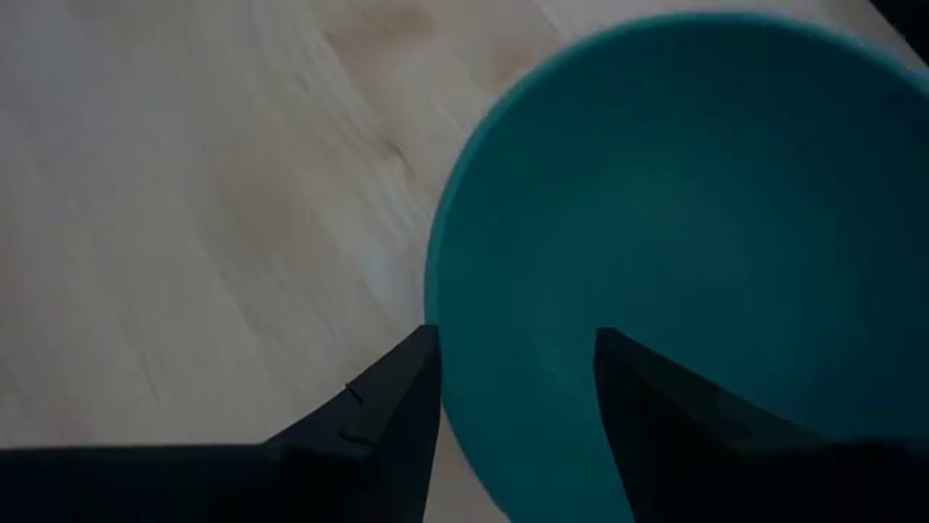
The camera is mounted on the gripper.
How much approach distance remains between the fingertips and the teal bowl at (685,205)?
5.8 centimeters.
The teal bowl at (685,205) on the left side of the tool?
No.
